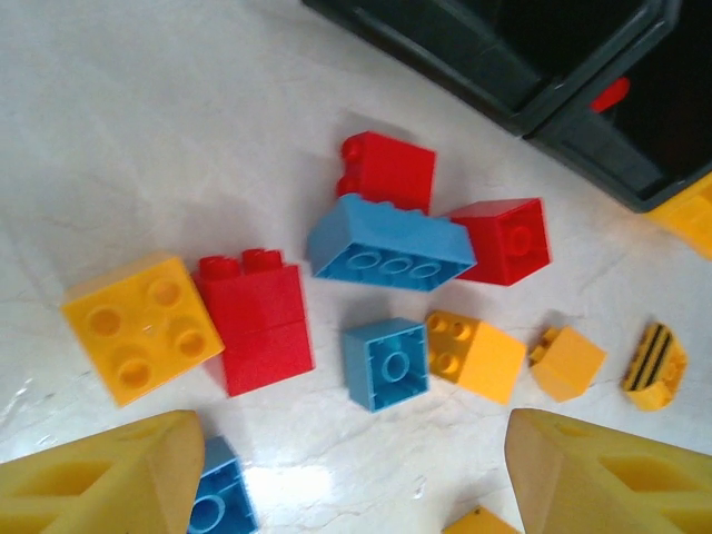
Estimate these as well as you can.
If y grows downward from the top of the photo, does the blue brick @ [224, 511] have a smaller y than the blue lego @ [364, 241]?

no

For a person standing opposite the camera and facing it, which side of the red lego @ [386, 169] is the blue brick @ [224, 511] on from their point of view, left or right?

right

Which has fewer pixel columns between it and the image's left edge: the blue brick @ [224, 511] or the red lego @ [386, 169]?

the blue brick

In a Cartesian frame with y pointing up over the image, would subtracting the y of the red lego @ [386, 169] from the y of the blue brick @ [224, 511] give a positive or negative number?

negative

